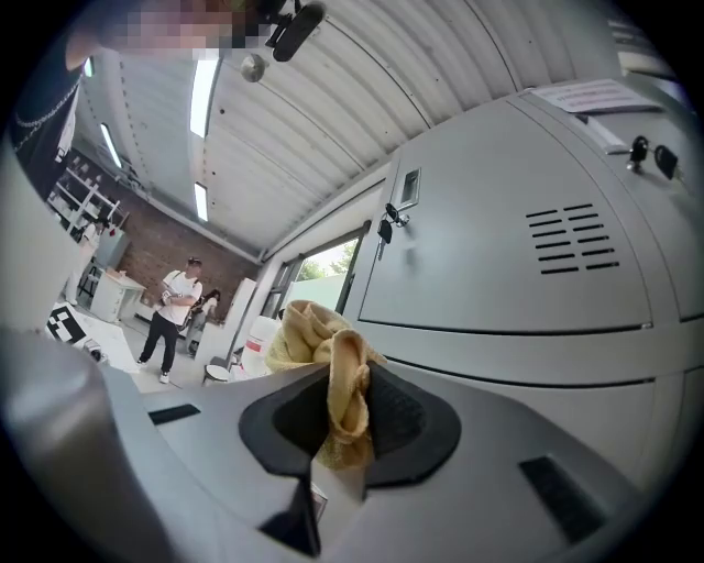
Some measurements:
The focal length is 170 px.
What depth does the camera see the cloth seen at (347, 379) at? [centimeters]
9cm.

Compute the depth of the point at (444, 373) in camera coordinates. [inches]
4in.

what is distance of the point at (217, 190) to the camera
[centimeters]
226cm.

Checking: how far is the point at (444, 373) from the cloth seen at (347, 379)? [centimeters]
7cm.

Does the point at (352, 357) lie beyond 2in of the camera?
Yes.

